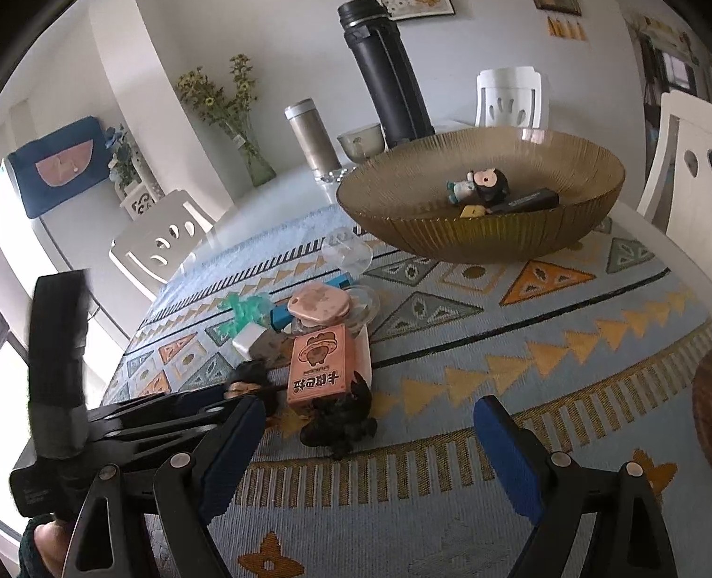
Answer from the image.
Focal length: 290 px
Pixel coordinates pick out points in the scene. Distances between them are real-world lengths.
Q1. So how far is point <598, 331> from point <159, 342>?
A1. ~0.479 metres

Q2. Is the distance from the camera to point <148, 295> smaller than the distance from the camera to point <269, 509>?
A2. Nope

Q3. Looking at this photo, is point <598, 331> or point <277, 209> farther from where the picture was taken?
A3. Point <277, 209>

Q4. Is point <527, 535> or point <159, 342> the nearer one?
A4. Point <527, 535>

